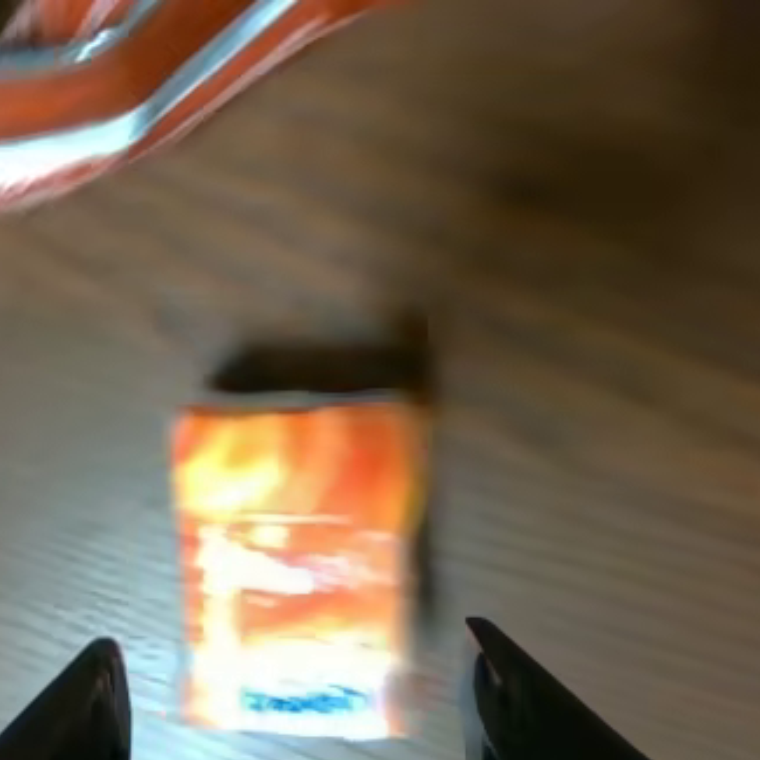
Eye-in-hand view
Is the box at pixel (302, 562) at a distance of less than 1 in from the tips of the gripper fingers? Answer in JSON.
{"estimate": false}
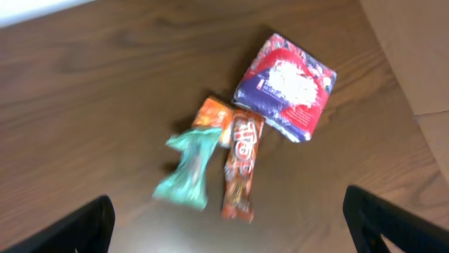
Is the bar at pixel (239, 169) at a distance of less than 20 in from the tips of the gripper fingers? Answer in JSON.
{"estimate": true}
